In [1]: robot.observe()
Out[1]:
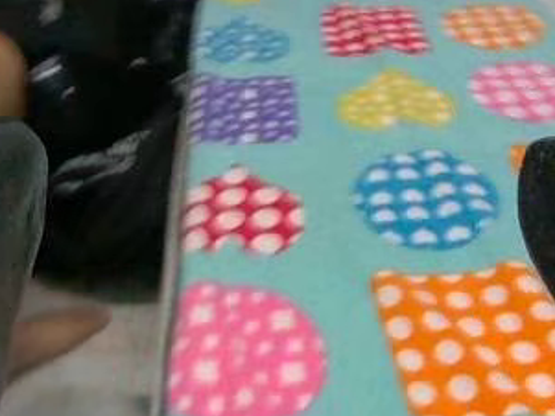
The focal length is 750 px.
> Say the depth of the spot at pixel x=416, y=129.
Approximately 30.5 inches
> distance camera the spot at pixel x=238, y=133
Approximately 30.8 inches
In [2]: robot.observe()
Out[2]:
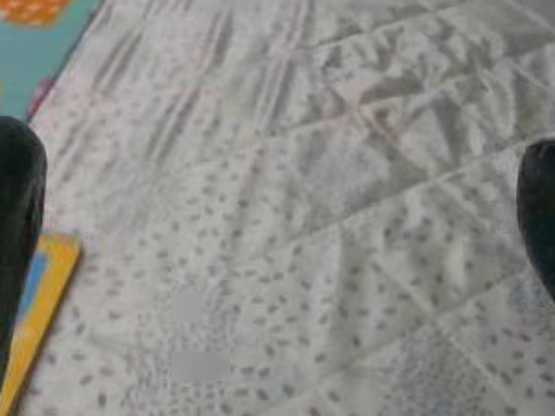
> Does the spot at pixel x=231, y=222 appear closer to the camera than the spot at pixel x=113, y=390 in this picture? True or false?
False
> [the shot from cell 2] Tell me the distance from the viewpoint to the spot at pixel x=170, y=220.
Approximately 21.1 inches
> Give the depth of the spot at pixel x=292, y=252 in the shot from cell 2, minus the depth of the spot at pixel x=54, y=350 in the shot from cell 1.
-20.5 inches
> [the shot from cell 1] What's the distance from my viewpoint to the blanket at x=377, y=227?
Approximately 26.1 inches
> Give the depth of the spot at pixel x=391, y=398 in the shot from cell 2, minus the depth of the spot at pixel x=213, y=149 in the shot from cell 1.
-11.4 inches
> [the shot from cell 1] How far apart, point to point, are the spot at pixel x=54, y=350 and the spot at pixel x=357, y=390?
Approximately 25.2 inches
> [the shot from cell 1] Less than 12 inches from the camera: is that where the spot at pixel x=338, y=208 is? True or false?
False
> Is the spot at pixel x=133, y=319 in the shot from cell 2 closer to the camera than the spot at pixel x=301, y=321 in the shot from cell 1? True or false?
True
